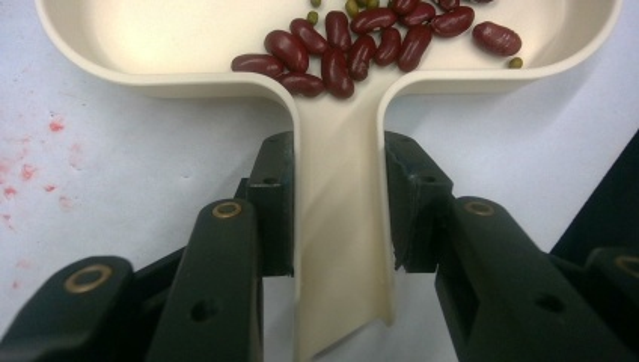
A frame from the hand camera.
(1) For this image, is the camera closer to the spot at (11,165) or not, when compared with the spot at (152,80)?
Solution: No
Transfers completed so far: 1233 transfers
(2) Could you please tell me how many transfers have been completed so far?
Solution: So far, 1233 transfers have been completed.
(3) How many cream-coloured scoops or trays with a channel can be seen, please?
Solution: There is one cream-coloured scoop or tray with a channel.
(4) In the actual world, the beans at (354,41) are how far from the spot at (11,165), in inches?
Solution: 4.8
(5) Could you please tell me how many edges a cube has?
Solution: Twelve edges
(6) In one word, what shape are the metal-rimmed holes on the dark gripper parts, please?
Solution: Round
(7) what depth is the beans at (354,41) at
Report lengths in inches.
Solution: 4.2
(8) Depth reading at the spot at (265,49), in inches?
Solution: 4.2
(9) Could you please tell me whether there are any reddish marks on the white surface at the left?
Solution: Yes, there are some reddish marks on the white surface at the left.
